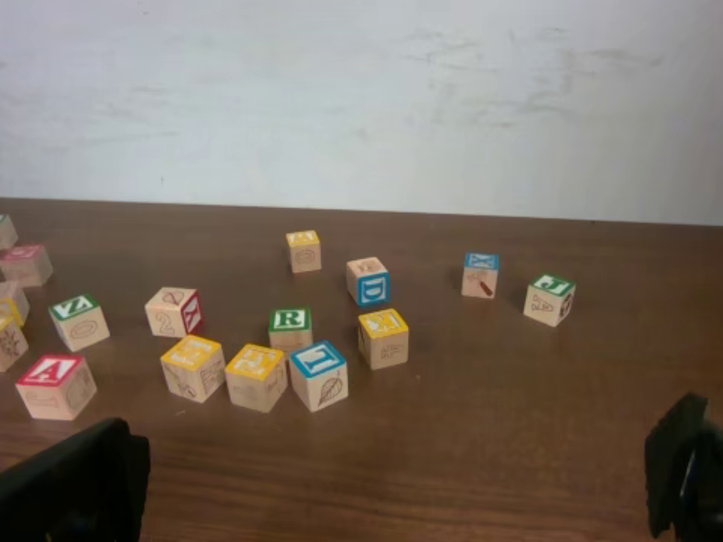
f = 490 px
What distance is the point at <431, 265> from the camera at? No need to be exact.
Roughly 52 centimeters from the viewpoint.
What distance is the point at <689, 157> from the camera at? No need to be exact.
Roughly 57 centimeters from the viewpoint.
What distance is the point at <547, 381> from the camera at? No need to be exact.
Roughly 36 centimeters from the viewpoint.
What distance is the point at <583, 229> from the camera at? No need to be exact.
Roughly 60 centimeters from the viewpoint.
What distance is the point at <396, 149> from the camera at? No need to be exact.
Roughly 61 centimeters from the viewpoint.
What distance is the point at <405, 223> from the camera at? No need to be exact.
Roughly 62 centimeters from the viewpoint.
